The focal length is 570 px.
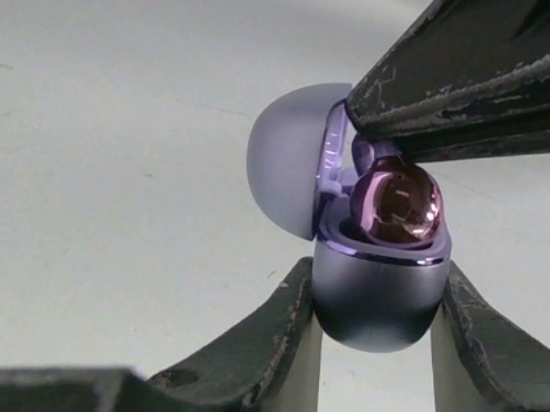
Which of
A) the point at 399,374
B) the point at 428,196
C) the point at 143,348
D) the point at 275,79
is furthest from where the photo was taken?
the point at 275,79

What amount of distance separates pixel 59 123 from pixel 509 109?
1.246 ft

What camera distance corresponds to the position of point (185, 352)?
36.1 centimetres

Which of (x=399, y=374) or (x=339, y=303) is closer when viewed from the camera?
(x=399, y=374)

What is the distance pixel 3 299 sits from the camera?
36.6 centimetres

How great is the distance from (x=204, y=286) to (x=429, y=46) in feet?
0.981

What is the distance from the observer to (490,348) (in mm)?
83

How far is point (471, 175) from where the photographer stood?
44.0cm

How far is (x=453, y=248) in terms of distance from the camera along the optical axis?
0.410m

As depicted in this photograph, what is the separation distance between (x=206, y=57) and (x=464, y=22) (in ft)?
1.245

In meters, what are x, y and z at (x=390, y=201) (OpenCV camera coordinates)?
(0.022, -0.001, 0.105)

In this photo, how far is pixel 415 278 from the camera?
10.5cm

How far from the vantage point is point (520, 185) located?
441 millimetres

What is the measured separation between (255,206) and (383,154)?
0.984 feet

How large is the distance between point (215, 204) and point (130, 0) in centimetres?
18.7

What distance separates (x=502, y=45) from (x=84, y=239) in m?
0.340

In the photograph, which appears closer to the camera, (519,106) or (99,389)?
(99,389)

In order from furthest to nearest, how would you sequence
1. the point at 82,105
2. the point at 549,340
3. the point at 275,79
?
the point at 275,79
the point at 82,105
the point at 549,340

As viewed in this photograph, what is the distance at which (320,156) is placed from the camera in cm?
10.5

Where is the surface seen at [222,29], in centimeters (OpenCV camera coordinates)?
(-4.0, -14.2, 47.0)

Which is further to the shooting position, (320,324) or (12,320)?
(12,320)

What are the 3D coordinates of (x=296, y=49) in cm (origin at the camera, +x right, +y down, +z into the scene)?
(1.9, -13.0, 47.1)

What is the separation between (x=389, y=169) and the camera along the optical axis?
0.349 feet
